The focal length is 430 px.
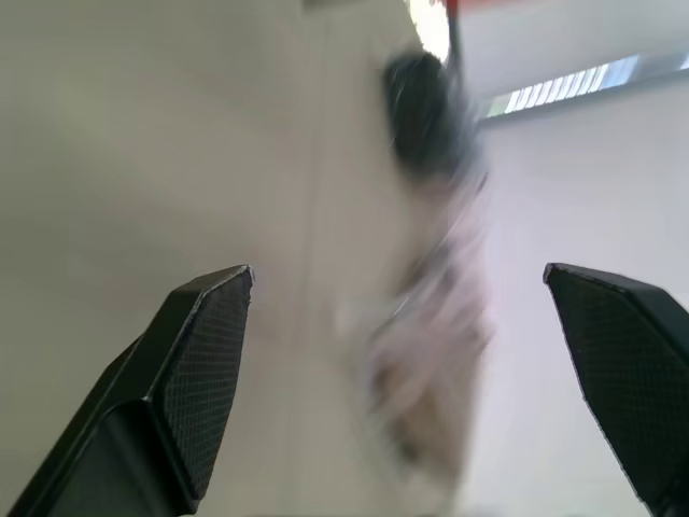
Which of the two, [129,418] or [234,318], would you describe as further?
[234,318]

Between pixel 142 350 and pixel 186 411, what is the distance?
1.2cm

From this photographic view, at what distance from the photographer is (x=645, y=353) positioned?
0.223ft

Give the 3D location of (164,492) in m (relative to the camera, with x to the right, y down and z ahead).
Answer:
(-0.027, 0.036, 0.064)

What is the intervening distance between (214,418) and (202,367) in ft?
0.040

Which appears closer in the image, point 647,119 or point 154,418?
point 154,418

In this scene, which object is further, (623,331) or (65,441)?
(623,331)

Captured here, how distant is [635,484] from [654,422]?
12mm

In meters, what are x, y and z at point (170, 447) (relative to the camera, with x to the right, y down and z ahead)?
(-0.025, 0.027, 0.061)

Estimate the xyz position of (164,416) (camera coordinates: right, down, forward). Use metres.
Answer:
(-0.024, 0.022, 0.059)

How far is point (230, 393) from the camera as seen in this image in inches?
3.44

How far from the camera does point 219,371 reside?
3.11 inches

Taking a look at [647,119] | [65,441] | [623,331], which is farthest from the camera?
[647,119]

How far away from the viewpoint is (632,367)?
7.1 centimetres

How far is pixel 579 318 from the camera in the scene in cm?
8.7

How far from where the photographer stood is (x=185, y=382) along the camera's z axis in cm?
6.5

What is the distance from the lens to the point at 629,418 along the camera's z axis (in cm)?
7.2

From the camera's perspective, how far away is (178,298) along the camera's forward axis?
0.246 feet

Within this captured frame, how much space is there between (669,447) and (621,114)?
107.7cm

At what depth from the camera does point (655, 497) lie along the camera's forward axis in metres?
0.066

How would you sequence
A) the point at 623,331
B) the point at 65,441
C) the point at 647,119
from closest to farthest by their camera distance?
the point at 65,441 → the point at 623,331 → the point at 647,119
